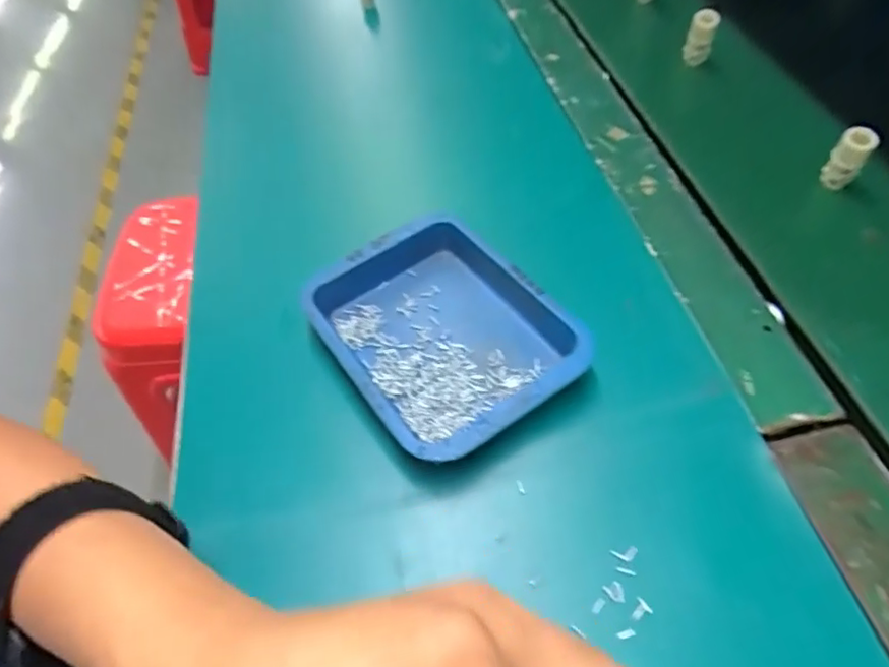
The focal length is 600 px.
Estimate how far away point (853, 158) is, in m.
0.41
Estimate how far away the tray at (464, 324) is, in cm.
35.0
